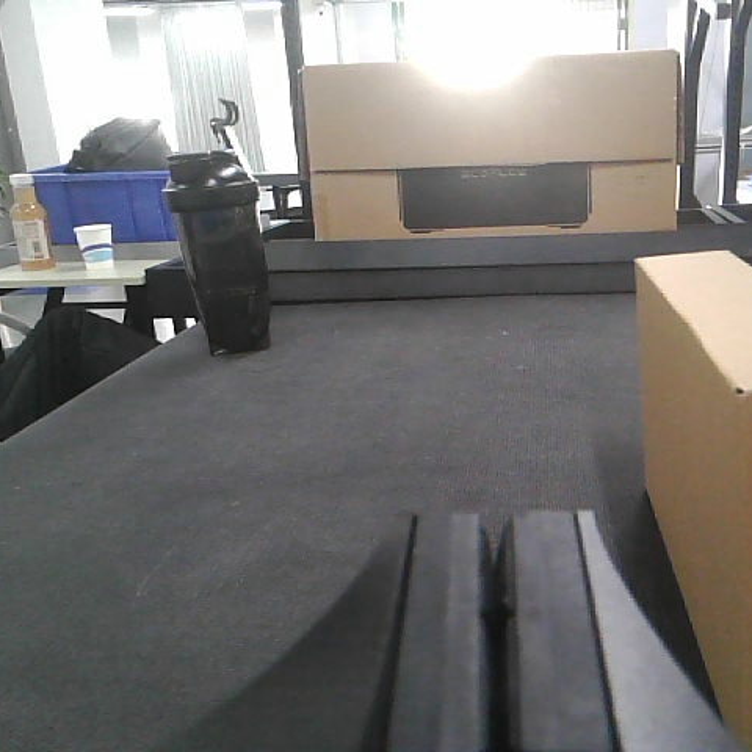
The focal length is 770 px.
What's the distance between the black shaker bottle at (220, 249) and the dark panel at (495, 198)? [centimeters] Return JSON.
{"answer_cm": 36.3}
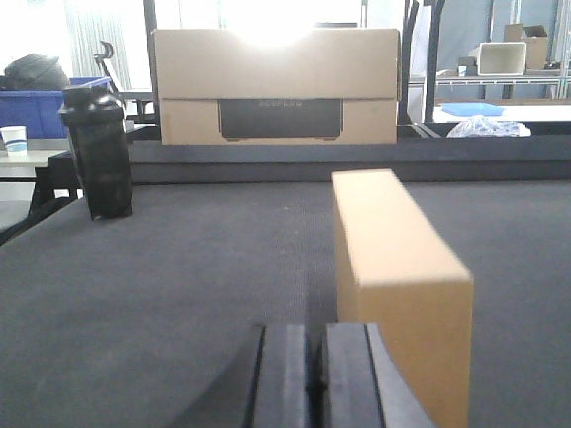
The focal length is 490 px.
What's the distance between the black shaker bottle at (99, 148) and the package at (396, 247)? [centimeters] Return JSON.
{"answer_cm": 59.5}
